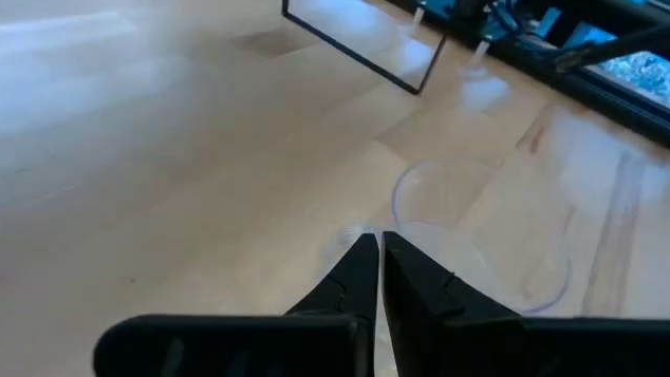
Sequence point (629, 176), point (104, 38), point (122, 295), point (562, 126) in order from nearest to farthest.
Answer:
point (122, 295)
point (104, 38)
point (629, 176)
point (562, 126)

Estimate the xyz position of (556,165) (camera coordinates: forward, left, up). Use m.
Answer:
(0.346, -0.227, 0.024)

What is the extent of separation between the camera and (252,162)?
0.247 meters

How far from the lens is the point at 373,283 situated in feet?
0.236

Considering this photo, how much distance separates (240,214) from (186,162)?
57 mm

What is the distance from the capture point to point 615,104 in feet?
1.435

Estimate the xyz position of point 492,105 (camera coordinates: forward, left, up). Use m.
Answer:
(0.398, -0.185, 0.098)

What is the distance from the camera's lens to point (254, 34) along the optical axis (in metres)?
0.376

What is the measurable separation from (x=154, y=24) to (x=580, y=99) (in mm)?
533

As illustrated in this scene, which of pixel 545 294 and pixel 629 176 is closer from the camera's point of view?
pixel 545 294

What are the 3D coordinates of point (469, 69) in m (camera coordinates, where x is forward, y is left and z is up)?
(0.453, -0.179, 0.159)

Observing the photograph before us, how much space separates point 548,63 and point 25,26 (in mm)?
574

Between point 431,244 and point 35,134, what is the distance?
0.268m

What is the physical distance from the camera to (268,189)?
233 millimetres

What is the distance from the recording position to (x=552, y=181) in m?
0.324

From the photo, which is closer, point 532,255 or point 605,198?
point 532,255

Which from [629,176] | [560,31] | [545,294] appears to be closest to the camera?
[545,294]

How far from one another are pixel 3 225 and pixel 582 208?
41.7 centimetres

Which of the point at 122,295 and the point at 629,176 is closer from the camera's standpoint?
the point at 122,295

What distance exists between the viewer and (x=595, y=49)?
0.407 meters

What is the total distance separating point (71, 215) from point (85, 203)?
0.010 meters

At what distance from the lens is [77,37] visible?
0.296 metres

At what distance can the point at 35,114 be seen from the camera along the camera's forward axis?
22.9 cm
